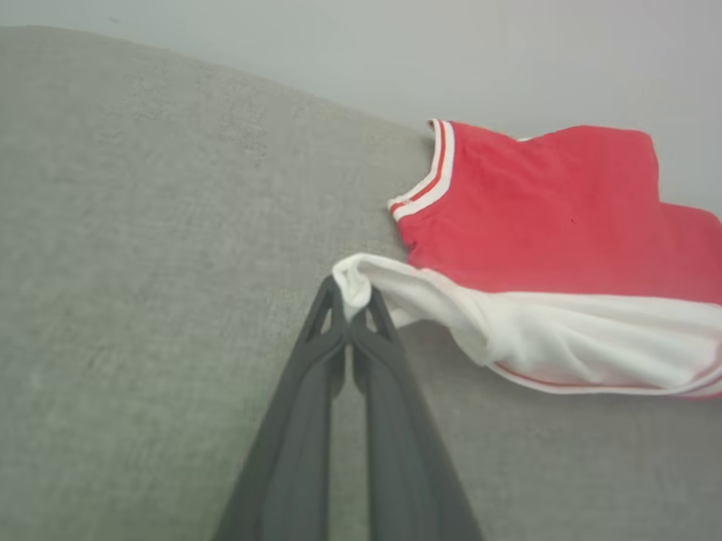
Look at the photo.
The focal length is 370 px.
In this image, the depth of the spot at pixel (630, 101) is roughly 42.5 cm.
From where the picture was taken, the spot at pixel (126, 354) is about 12.9 cm away.
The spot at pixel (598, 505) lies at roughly 14.5 cm from the camera.
